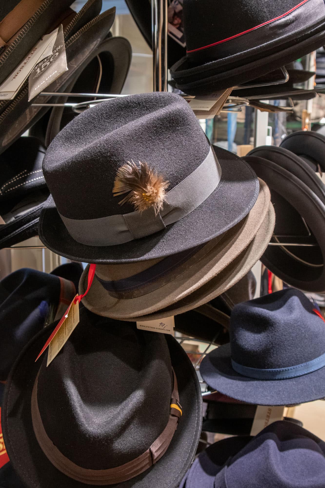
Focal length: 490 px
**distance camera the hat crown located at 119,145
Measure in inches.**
22.0 inches

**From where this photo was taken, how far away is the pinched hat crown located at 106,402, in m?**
0.641 meters

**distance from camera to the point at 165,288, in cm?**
62.8 centimeters

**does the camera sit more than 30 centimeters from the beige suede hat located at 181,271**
yes

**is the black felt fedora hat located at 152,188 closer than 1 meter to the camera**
yes

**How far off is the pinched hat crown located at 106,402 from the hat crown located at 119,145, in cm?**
32.8 centimeters

